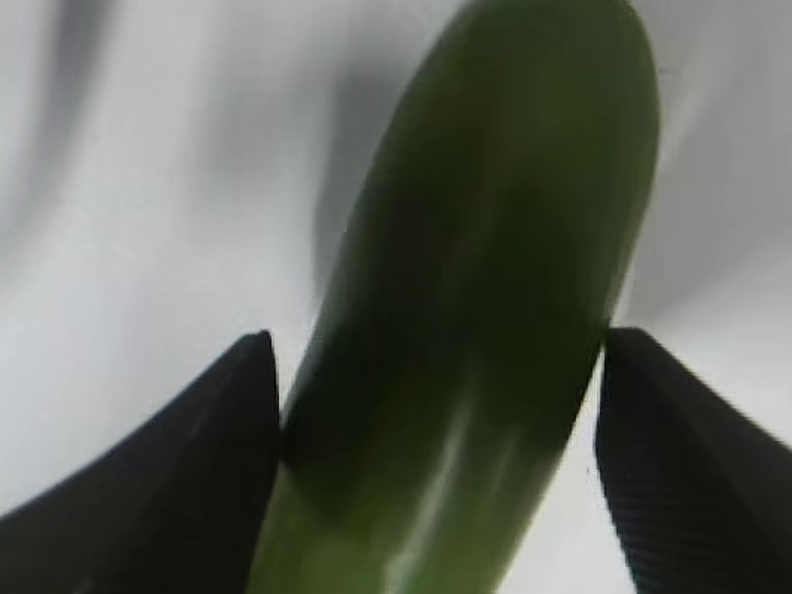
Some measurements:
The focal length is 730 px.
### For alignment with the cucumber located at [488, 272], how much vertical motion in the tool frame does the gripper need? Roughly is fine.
The up/down offset of the cucumber located at [488, 272] from the tool axis, in the gripper's own frame, is 0.02 metres up.

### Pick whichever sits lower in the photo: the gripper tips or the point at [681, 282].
In the photo, the gripper tips appear lower than the point at [681, 282].

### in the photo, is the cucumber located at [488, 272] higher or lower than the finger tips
The cucumber located at [488, 272] is higher in the photo.

